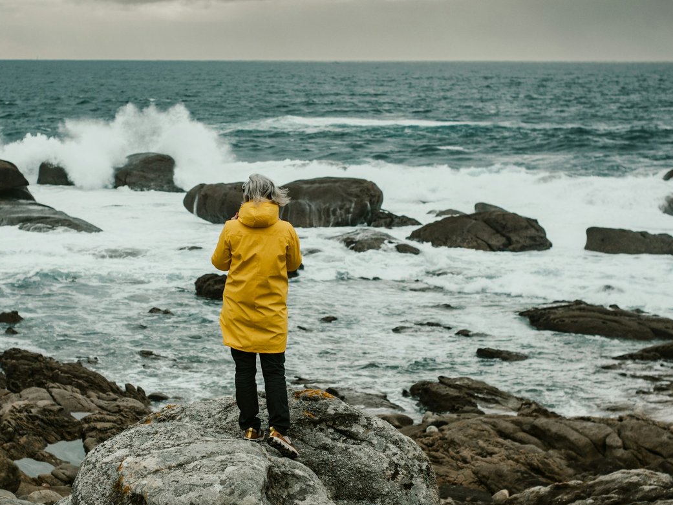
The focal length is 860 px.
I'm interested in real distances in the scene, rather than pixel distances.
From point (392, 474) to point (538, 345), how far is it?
11705 mm

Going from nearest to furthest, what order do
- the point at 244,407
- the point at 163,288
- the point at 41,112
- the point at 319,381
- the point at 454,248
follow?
the point at 244,407
the point at 319,381
the point at 163,288
the point at 454,248
the point at 41,112

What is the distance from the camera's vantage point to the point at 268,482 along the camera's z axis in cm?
523

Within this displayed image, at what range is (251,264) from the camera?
240 inches

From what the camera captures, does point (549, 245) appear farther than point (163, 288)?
Yes

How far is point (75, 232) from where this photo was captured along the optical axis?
26.2 meters

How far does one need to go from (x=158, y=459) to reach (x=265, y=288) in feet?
4.83

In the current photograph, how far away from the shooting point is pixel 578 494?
975cm

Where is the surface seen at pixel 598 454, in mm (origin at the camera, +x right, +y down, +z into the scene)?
(3414, 2648, 11564)

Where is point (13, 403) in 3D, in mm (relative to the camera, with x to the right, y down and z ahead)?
(-4702, 2202, 12163)

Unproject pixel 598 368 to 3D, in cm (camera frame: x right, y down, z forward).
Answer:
(470, 210, 1591)

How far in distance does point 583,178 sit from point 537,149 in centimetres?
1235

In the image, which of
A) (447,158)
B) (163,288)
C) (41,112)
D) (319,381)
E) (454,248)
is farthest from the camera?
(41,112)

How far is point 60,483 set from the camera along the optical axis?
9752mm

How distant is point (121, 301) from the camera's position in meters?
19.5

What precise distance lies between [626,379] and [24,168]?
32.3 meters

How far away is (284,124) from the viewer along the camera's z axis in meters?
65.2

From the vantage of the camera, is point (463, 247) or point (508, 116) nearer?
point (463, 247)

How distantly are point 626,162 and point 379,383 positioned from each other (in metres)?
34.9

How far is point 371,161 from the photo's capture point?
45.0 metres

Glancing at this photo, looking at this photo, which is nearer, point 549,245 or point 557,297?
point 557,297

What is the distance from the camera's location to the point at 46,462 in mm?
10540

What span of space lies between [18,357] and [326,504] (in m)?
10.6
